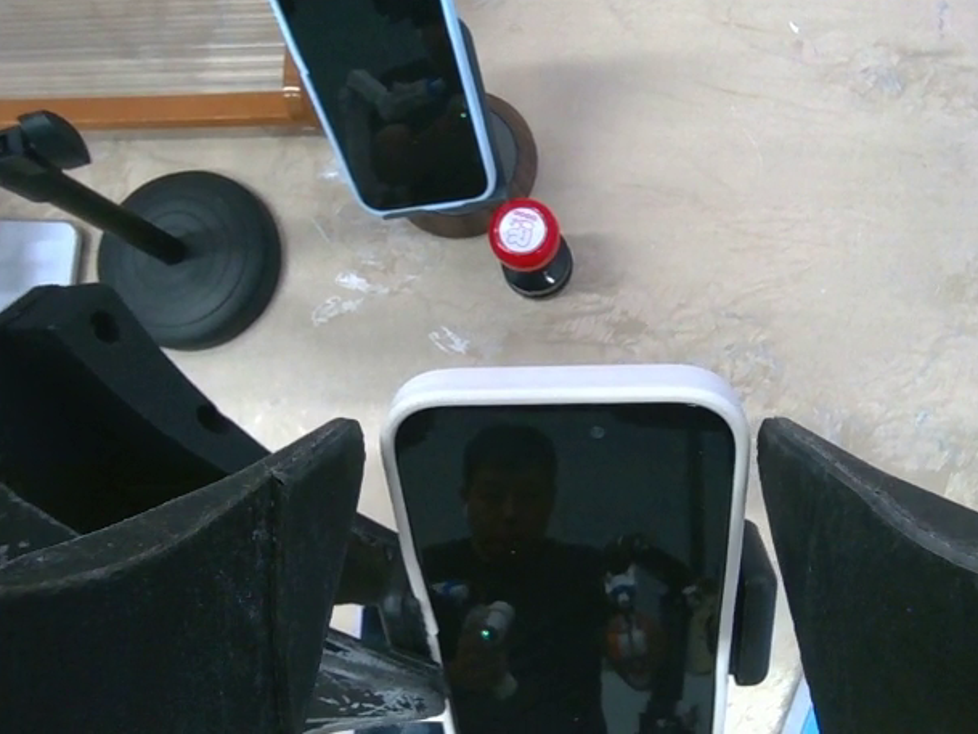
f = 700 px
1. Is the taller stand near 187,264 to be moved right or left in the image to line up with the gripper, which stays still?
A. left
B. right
B. right
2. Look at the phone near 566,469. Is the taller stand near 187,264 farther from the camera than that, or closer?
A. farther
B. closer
A. farther
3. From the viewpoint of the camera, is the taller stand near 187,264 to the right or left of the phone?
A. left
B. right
A. left
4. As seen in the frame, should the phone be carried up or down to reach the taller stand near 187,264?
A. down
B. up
B. up
